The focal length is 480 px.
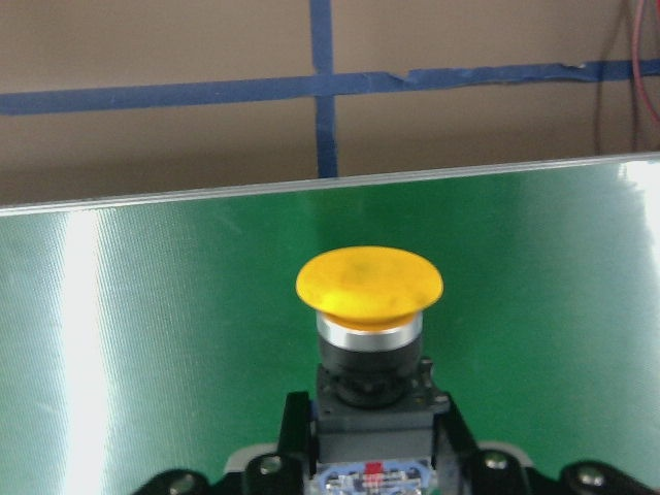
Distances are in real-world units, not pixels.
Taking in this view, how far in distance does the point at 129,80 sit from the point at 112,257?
0.096m

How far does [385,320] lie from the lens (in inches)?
5.19

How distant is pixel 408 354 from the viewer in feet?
0.454

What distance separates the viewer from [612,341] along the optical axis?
19.9 cm

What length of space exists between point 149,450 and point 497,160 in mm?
209

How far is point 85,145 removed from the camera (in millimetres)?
226

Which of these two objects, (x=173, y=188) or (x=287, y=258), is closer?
(x=287, y=258)

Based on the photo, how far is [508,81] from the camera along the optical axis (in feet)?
0.776

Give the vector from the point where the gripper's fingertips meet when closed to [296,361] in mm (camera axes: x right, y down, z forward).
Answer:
(-26, -14, 28)

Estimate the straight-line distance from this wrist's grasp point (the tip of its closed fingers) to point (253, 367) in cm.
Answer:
5.2

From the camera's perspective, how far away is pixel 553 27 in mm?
233

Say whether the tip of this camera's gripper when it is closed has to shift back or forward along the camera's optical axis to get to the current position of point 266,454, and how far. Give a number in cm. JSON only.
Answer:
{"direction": "back", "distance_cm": 4.5}

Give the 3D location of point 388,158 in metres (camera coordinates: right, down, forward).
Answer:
(0.026, -0.043, 0.240)

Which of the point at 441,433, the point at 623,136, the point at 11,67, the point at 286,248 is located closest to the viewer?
the point at 441,433

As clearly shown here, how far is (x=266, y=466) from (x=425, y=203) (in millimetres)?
107

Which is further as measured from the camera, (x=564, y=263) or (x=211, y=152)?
(x=211, y=152)

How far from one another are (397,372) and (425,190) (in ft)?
0.233

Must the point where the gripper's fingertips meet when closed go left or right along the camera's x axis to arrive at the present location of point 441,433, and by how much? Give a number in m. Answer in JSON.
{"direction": "right", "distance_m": 0.019}

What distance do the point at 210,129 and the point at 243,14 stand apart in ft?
0.178

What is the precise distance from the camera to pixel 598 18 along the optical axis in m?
0.234

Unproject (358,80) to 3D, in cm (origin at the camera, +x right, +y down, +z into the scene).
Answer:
(1.1, -7.9, 23.0)

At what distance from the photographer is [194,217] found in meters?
0.171

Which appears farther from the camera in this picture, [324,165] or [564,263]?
[324,165]

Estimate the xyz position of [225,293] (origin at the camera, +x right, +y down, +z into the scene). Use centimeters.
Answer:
(-4.2, 1.8, 17.9)

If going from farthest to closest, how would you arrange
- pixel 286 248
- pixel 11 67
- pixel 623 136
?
pixel 623 136, pixel 11 67, pixel 286 248

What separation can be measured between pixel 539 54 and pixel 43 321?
24.9cm

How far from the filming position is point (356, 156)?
23.8 cm
